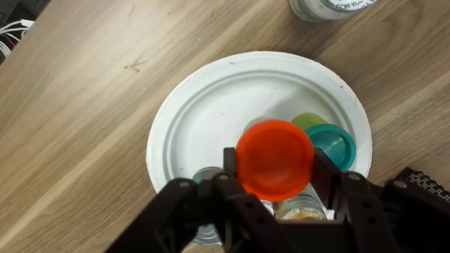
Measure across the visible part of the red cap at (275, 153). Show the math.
Actual size ≈ 5.1 cm
Edge pixels: (275, 119), (275, 201)
Size in the image = 201 − 119 = 82 px
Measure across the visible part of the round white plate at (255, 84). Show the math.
Actual size ≈ 19.5 cm
Edge pixels: (152, 125), (364, 110)
Size in the image = √((364 − 152)² + (125 − 110)²) = 213 px
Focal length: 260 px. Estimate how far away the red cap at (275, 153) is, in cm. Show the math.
Distance from the camera = focal length × actual size ÷ size in the image = 260 × 5.1 ÷ 82 = 16.2 cm
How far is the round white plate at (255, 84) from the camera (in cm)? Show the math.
Distance from the camera = focal length × actual size ÷ size in the image = 260 × 19.5 ÷ 213 = 23.8 cm
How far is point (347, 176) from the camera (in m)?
0.12
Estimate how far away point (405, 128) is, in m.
0.26
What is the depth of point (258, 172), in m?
0.16
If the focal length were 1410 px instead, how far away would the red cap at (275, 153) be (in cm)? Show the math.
Distance from the camera = focal length × actual size ÷ size in the image = 1410 × 5.1 ÷ 82 = 87.7 cm
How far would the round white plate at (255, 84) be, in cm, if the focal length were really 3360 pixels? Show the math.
Distance from the camera = focal length × actual size ÷ size in the image = 3360 × 19.5 ÷ 213 = 307.6 cm
